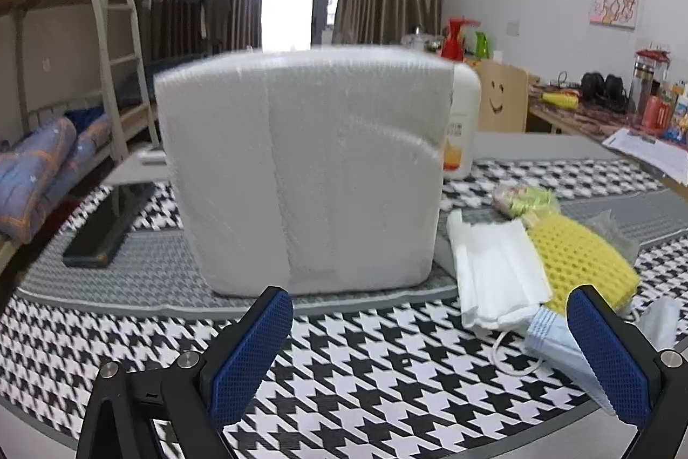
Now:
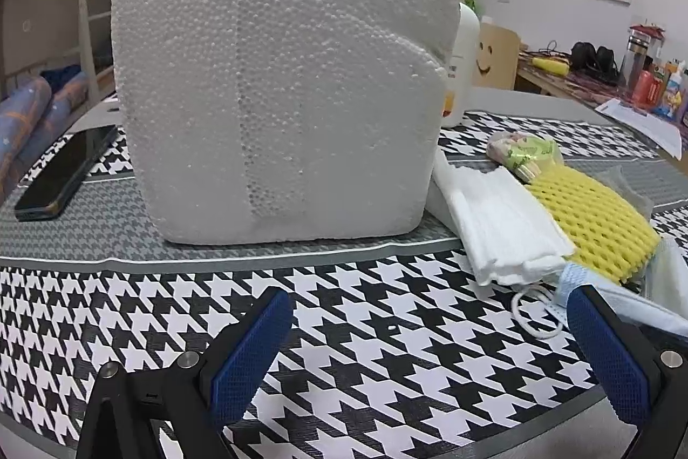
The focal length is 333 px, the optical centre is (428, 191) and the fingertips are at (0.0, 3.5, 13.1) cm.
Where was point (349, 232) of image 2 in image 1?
[370, 284]
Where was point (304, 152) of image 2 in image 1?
[330, 223]
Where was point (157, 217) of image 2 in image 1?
[208, 274]
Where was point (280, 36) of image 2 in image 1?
[305, 138]
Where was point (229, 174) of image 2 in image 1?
[269, 240]
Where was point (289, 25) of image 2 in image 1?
[311, 129]
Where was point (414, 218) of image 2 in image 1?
[423, 271]
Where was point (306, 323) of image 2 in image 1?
[336, 358]
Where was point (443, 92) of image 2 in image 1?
[442, 166]
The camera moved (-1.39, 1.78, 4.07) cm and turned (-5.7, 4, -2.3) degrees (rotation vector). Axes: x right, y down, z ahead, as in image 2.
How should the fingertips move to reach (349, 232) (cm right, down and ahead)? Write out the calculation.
Same point in image 1: (370, 284)
Lens distortion: too large to triangulate
Depth ≈ 19.7 cm
Right of the camera = (x - centre x) · depth / focal length = (349 - 428) · 19.7 / 333 = -4.7 cm
Down from the camera = (y - centre y) · depth / focal length = (232 - 191) · 19.7 / 333 = 2.4 cm
From the fingertips = (right, down, depth) - fingertips = (-4.7, 2.4, 19.7) - (0.0, 3.5, 13.1) = (-4.7, -1.1, 6.6) cm
Between the fingers? no
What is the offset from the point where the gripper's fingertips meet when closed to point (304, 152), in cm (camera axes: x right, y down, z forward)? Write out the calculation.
Same point in image 1: (330, 223)
Lens distortion: too large to triangulate
Depth ≈ 15.8 cm
Right of the camera ≈ -6.3 cm
Down from the camera ≈ -2.0 cm
From the fingertips = (right, down, depth) - fingertips = (-6.3, -2.0, 15.8) - (0.0, 3.5, 13.1) = (-6.3, -5.5, 2.7) cm
Between the fingers? no
